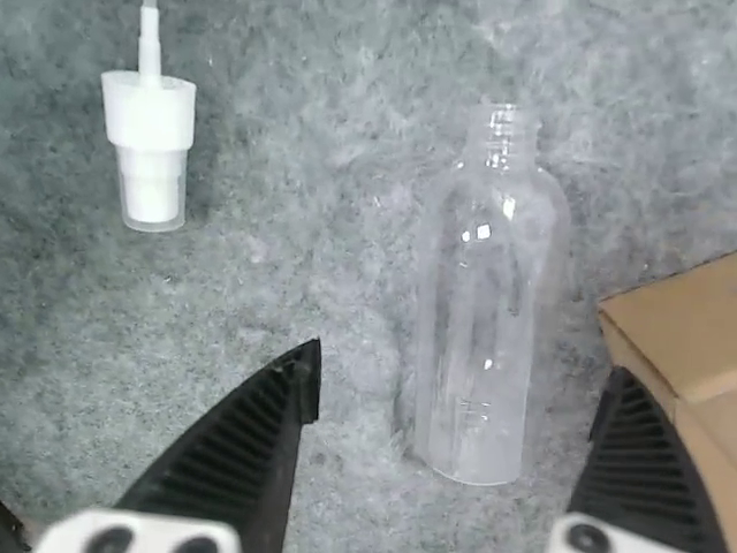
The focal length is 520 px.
Q: which is deeper the surface at (96, 309) or the surface at (460, 21)
A: The surface at (96, 309)
Q: How far is the surface at (331, 292) from me, looking through this camera (centimetres)?
A: About 17.2 cm
Q: Out of the surface at (317, 192) and the surface at (393, 440), which one is the farther away?
A: The surface at (393, 440)
Q: i need the depth for the surface at (336, 375)
Answer in centimetres.
A: About 18.6 cm
Q: How much distance separates the camera from the surface at (553, 331) (centimetres)?
A: About 18.0 cm
Q: If I drew a straight line from the surface at (553, 331) to the surface at (336, 375), how long would it be (centimetres)?
A: About 7.8 cm
